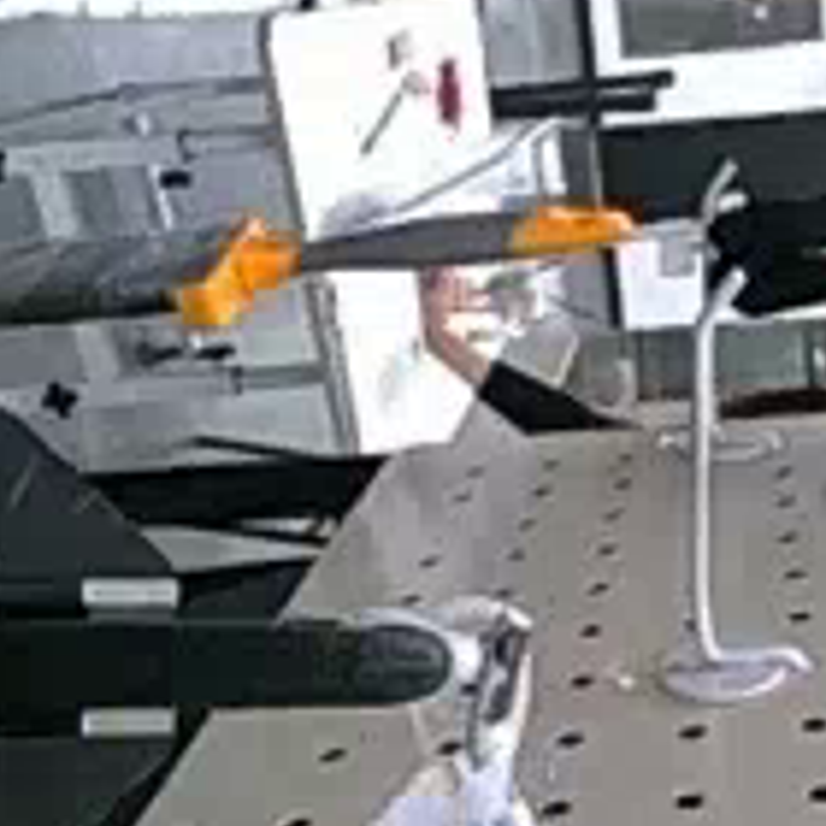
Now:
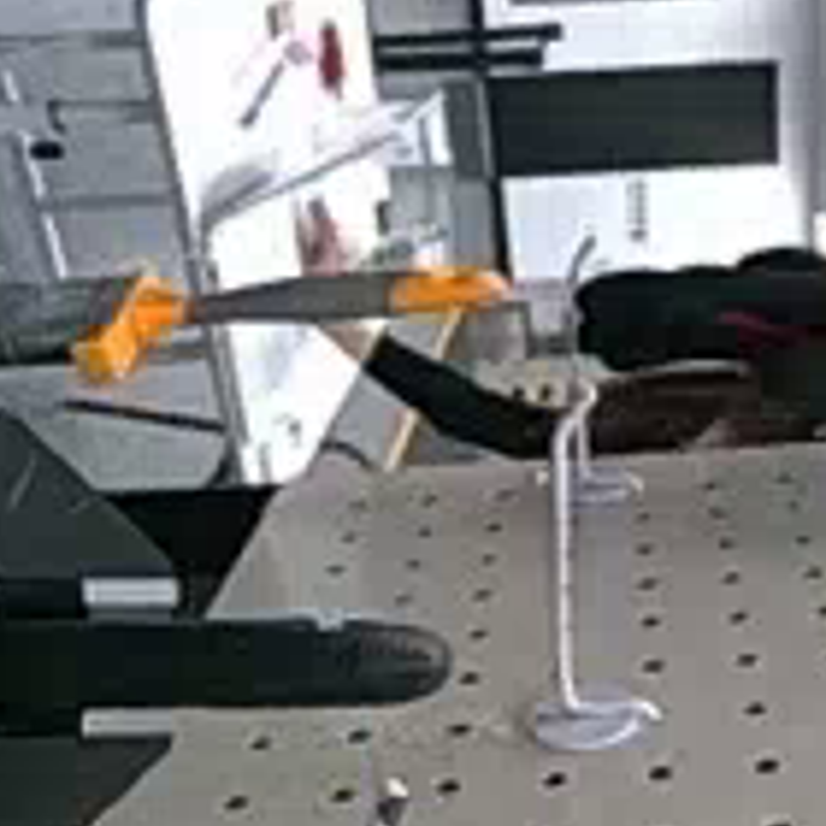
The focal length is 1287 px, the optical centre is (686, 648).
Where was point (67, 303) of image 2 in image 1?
[171, 252]
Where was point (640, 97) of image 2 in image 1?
[750, 140]
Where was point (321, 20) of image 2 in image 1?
[440, 55]
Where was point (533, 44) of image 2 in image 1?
[645, 90]
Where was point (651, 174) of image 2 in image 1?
hidden
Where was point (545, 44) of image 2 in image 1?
[657, 90]
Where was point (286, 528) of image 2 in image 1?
[391, 494]
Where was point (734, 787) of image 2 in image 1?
out of view
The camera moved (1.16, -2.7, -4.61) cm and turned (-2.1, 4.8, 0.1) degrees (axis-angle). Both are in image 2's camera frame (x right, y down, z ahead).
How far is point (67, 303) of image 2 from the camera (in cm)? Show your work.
In image 1: (171, 252)
Lens distortion: small
With the camera's turn undone = (171, 252) rotated by (2.1, -4.8, -0.1) degrees = (33, 184)
Disparity in y = 184 − 303 = -119 px
Pixels from centre = 184 − 648 = -464 px
Depth = (focal length × move down − pixels from centre × move ahead) ÷ disparity = (1287 × (-2.7) − (-464) × (-4.61)) ÷ (-119) = (-3474.9 − 2139.04) ÷ (-119) = -5613.94 ÷ (-119) = 47.2 cm
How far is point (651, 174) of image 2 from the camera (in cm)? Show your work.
In image 1: hidden, so can't triangulate
Depth by eye ≈ 535.3 cm
